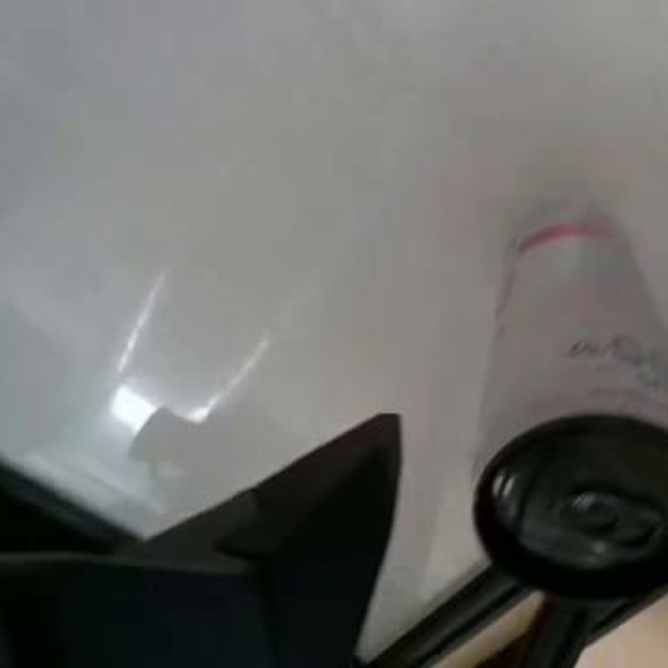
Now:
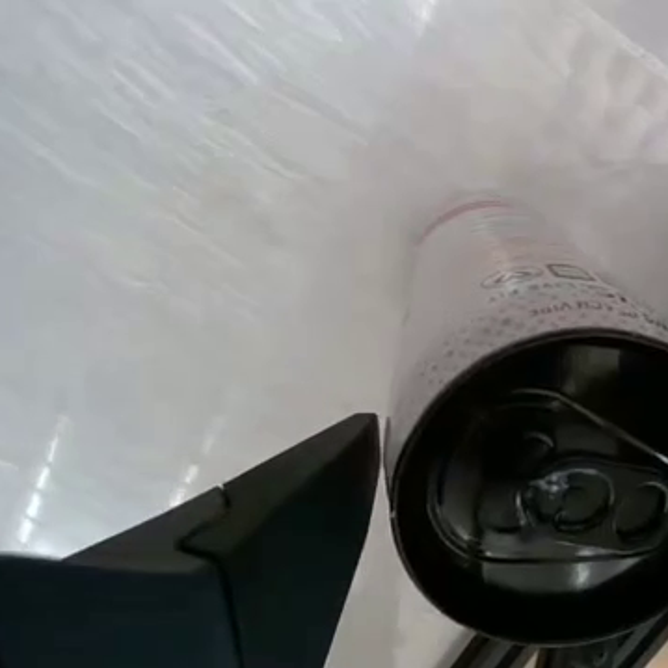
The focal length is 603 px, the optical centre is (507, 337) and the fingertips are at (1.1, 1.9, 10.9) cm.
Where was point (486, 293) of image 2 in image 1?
[563, 359]
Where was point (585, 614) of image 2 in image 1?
[588, 583]
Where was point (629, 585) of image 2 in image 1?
[623, 572]
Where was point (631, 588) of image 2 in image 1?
[624, 575]
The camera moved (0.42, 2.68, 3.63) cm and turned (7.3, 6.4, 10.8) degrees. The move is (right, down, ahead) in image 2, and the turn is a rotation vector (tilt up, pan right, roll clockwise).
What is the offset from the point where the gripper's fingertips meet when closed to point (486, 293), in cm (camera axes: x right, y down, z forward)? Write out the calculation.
Same point in image 1: (563, 359)
Lens distortion: small
Corrected for the turn = (563, 359) rotated by (-7.3, -6.4, -10.8) degrees = (506, 431)
Parallax in y = 431 - 293 = 138 px
Pixels from centre = 431 - 337 = 94 px
Depth = (focal length × move down - pixels from centre × move ahead) / parallax = (603 × 2.68 - 94 × 3.63) / 138 = (1616.04 - 341.22) / 138 = 1274.82 / 138 = 9.2 cm
Right of the camera = (x - centre x) × depth / focal length = (486 - 507) × 9.2 / 603 = -0.3 cm
Down from the camera = (y - centre y) × depth / focal length = (293 - 337) × 9.2 / 603 = -0.7 cm
Offset = (right, down, depth) - fingertips = (-0.3, -0.7, 9.2) - (1.1, 1.9, 10.9) = (-1.4, -2.6, -1.7) cm
Would closing now pinch that exact spot? no
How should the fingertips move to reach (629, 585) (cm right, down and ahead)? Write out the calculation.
Same point in image 1: (623, 572)
Lens distortion: small
Corrected for the turn = (623, 572) rotated by (-7.3, -6.4, -10.8) degrees = (610, 638)
Parallax in y = 638 - 585 = 53 px
Pixels from centre = 638 - 337 = 301 px
Depth = (focal length × move down - pixels from centre × move ahead) / parallax = (603 × 2.68 - 301 × 3.63) / 53 = (1616.04 - 1092.63) / 53 = 523.41 / 53 = 9.9 cm
Right of the camera = (x - centre x) × depth / focal length = (629 - 507) × 9.9 / 603 = 2.0 cm
Down from the camera = (y - centre y) × depth / focal length = (585 - 337) × 9.9 / 603 = 4.1 cm
Offset = (right, down, depth) - fingertips = (2.0, 4.1, 9.9) - (1.1, 1.9, 10.9) = (0.9, 2.2, -1.0) cm
Would closing now pinch that exact spot? no
